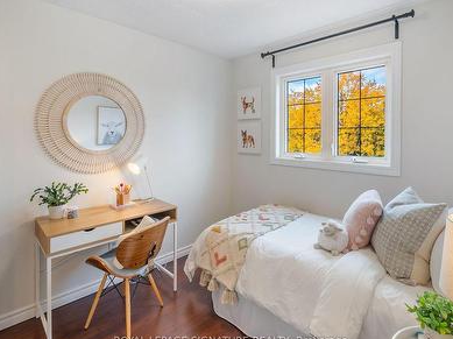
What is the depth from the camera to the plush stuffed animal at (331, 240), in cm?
172.8
